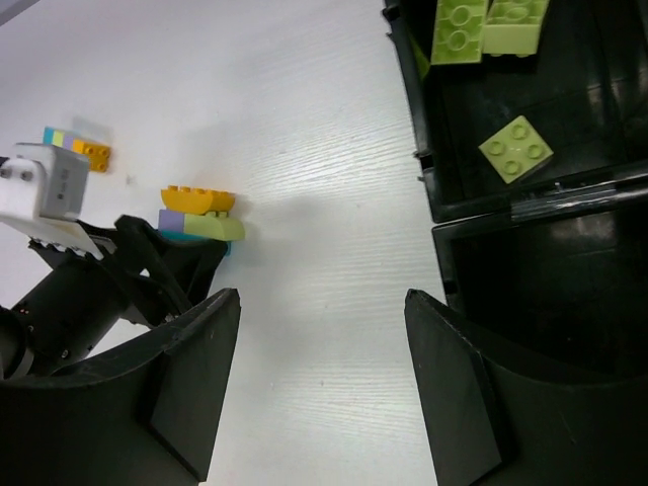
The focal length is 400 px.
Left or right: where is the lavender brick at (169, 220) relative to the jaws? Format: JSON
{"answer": "left"}
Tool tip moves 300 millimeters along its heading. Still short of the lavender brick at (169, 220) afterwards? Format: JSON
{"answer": false}
